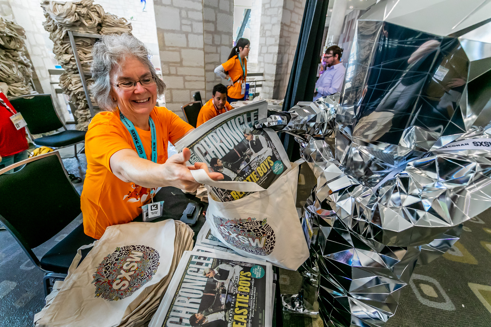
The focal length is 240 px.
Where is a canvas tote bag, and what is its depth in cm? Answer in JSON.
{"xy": [259, 219], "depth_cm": 65.6}
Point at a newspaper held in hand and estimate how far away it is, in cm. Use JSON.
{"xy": [237, 149], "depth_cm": 65.1}
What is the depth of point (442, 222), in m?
0.506
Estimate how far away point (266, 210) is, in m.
0.660
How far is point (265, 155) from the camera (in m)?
0.684
